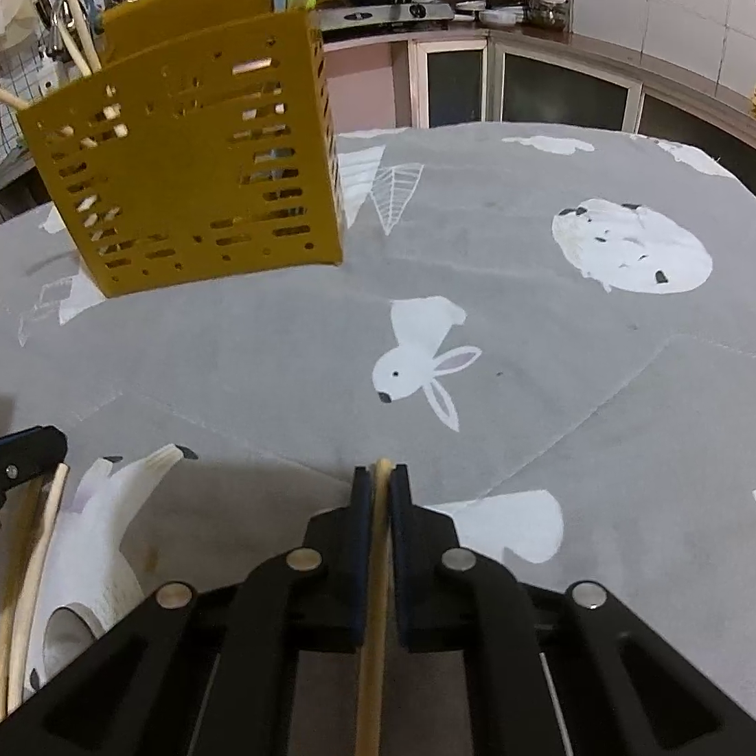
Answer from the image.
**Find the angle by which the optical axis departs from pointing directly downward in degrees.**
Roughly 37 degrees

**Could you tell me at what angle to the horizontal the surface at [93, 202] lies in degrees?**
Roughly 89 degrees

